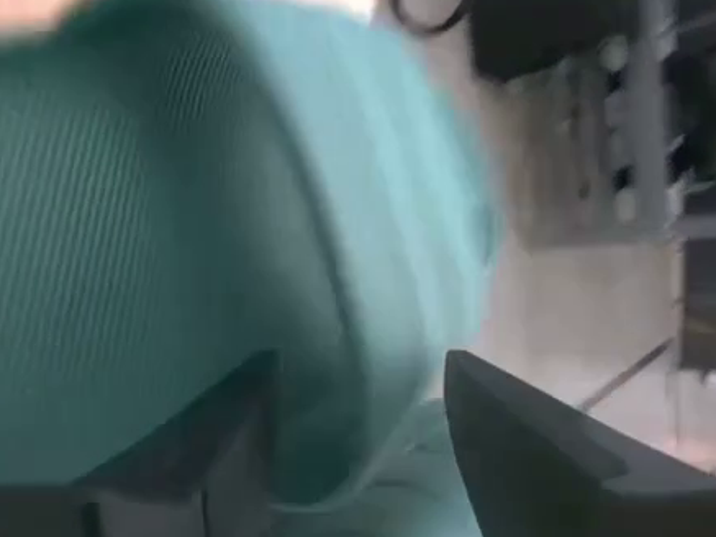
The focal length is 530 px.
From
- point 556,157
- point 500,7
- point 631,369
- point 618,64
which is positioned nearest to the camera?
point 500,7

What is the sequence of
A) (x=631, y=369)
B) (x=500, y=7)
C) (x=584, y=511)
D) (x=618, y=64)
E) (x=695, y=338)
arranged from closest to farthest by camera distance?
(x=584, y=511) < (x=500, y=7) < (x=618, y=64) < (x=631, y=369) < (x=695, y=338)

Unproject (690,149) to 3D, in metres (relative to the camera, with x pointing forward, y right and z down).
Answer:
(2.091, 1.249, -0.447)

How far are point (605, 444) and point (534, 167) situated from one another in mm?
2521

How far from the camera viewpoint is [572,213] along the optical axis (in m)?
2.61

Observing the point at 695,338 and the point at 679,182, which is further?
the point at 695,338

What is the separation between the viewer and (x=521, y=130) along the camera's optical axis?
235.3 cm

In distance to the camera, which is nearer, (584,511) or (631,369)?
(584,511)

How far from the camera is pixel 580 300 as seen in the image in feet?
9.09

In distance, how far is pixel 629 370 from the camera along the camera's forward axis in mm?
3234

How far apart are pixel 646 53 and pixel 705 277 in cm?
219.3

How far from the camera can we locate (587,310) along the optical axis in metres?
2.83

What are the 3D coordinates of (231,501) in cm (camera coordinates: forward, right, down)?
(6.7, -1.6, 3.0)

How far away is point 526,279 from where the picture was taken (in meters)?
2.37

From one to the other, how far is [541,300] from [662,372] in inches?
68.83

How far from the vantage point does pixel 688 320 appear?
378.2 centimetres

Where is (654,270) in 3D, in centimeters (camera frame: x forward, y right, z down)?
(361.4, 193.5, 1.8)

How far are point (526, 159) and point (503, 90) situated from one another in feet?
1.04

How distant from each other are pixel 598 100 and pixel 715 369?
7.747 ft

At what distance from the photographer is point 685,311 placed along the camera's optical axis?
3789 mm

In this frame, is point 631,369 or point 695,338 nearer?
point 631,369

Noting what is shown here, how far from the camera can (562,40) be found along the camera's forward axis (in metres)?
1.93

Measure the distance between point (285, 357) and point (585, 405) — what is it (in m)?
2.99
